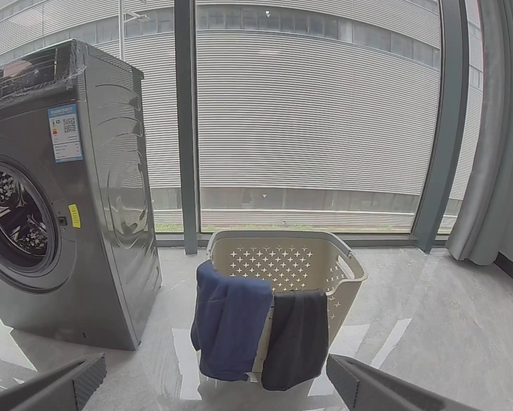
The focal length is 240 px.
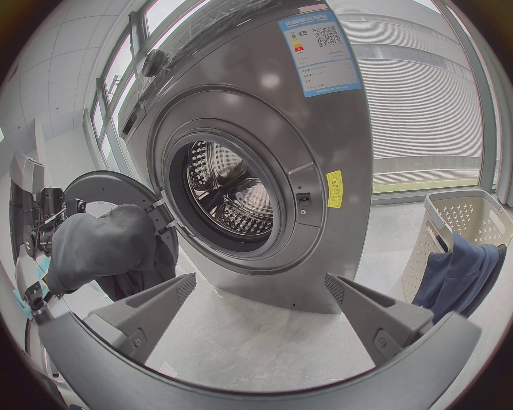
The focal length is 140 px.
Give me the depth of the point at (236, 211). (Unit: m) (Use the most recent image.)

0.643 m.

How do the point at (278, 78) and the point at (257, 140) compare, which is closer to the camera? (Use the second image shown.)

The point at (278, 78).

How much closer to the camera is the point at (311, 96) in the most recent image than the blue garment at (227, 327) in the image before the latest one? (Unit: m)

0.319 m.

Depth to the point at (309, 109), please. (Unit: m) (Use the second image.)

0.138 m.

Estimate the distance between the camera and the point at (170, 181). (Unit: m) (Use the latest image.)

0.324 m.

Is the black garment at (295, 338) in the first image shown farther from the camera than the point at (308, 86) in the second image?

Yes.

